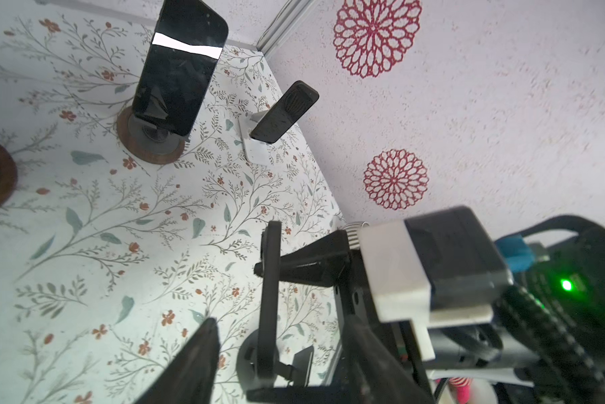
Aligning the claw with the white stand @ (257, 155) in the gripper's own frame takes 2.1 inches to the left and 2.1 inches down.
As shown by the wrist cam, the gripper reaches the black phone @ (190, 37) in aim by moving up.
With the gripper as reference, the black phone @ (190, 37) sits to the left.
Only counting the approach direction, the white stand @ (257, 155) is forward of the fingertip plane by 16.9 inches.
